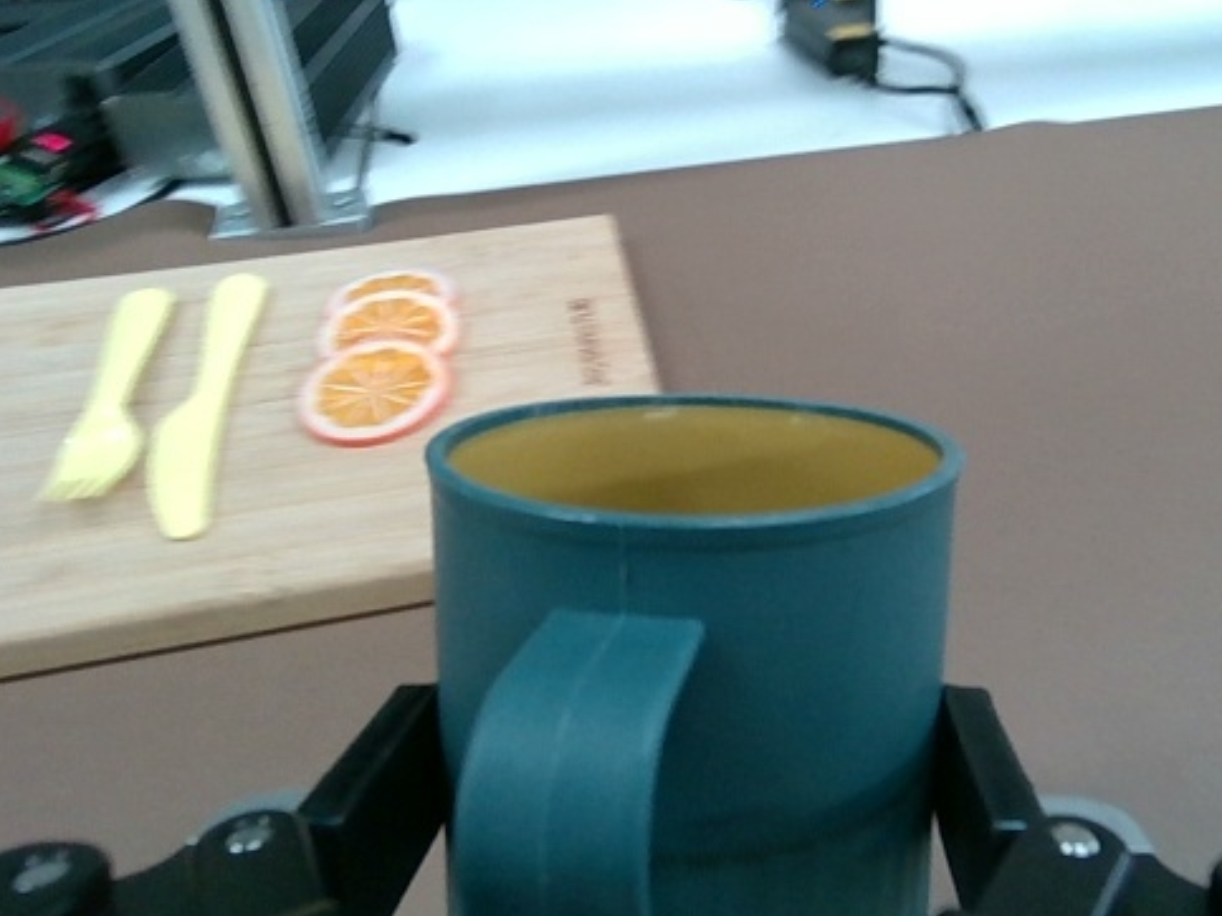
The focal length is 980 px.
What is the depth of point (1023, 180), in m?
0.586
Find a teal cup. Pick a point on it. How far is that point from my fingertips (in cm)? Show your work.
Where the fingertips would meet: at (690, 758), depth ~ 16.4 cm
Teal cup: at (689, 585), depth ~ 11.1 cm
Ahead = object depth - fingertip depth = 11.1 - 16.4 = -5.3 cm
Right of the fingertips ~ 0.3 cm
Down from the fingertips ~ -4.0 cm
Straight-line distance = sqrt(ahead**2 + right**2 + down**2) = sqrt((-5.3)**2 + 0.3**2 + (-4.0)**2) = 6.6 cm
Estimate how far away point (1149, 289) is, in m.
0.481
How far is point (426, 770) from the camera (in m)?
0.144
